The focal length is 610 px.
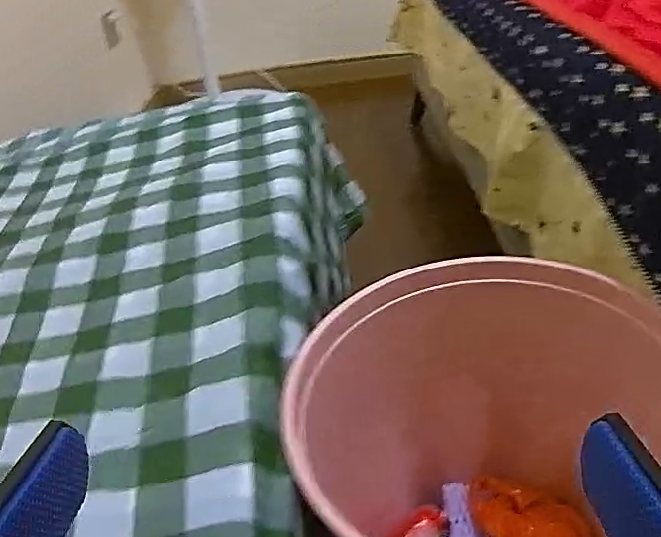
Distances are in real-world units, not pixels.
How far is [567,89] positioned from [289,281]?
27.9 centimetres

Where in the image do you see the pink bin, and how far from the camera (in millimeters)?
(505,453), 478 millimeters

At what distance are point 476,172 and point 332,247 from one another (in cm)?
34.7

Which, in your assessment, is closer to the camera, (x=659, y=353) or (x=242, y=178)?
(x=659, y=353)

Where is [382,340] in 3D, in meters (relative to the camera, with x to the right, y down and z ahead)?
(0.034, 0.048, 0.406)

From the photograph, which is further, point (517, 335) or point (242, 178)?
point (242, 178)

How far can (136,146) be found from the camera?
64.8cm

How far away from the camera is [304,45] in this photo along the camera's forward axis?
1.666 meters

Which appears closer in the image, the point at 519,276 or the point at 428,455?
the point at 519,276

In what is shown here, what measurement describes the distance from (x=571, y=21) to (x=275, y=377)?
15.19 inches

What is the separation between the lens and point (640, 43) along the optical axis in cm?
38.6

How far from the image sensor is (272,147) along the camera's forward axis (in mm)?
574

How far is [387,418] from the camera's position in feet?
1.410

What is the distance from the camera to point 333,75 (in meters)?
1.724

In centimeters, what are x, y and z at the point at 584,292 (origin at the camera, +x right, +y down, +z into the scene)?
(17.3, 1.7, 39.2)

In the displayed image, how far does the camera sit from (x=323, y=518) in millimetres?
260

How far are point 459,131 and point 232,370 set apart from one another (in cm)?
63.0

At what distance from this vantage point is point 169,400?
0.322 metres
